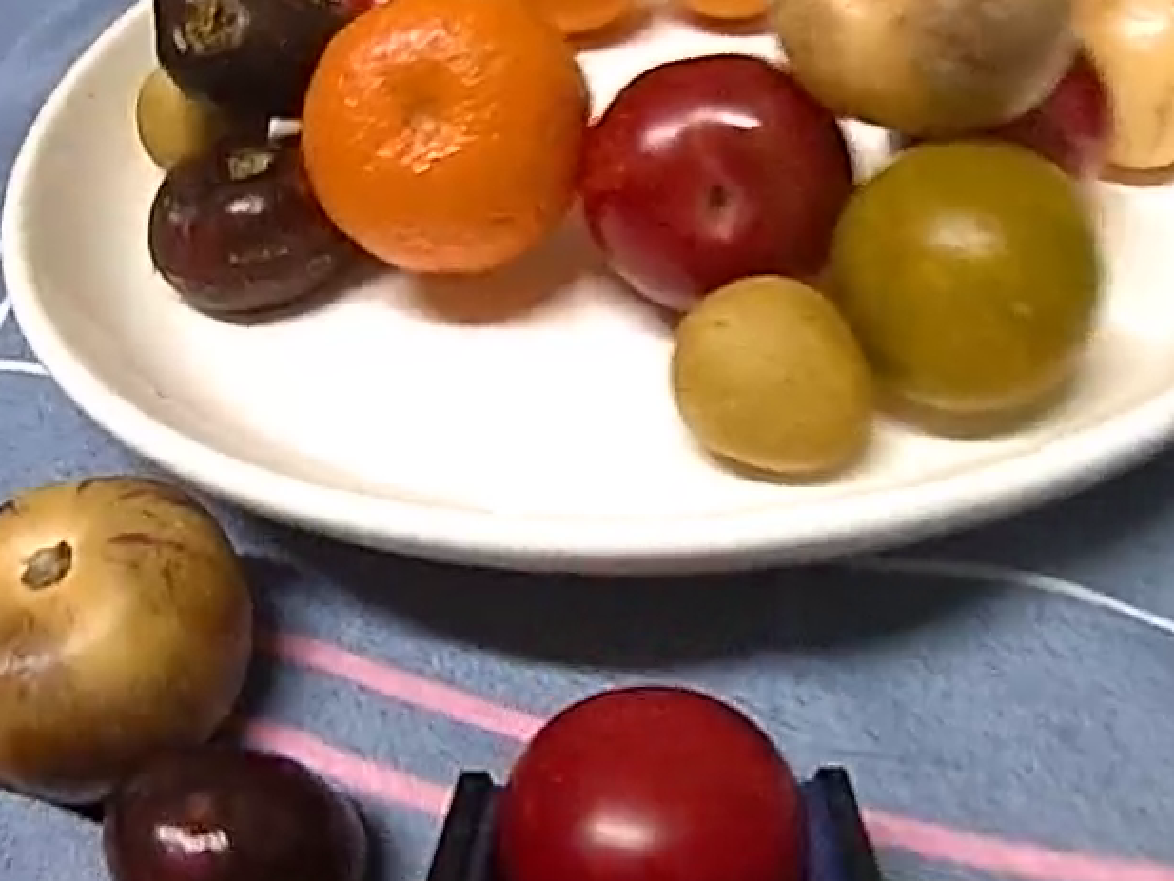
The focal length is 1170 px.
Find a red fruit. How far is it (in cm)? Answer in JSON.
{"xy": [649, 828], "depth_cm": 10.4}
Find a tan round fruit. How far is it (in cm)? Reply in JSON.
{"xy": [88, 638], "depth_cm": 13.0}
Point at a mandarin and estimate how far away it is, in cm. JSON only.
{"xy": [448, 107], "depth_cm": 16.1}
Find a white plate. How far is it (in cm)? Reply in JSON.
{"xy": [489, 425], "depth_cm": 17.7}
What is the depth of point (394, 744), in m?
0.150
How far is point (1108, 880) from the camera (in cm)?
12.7
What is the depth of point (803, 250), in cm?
16.6
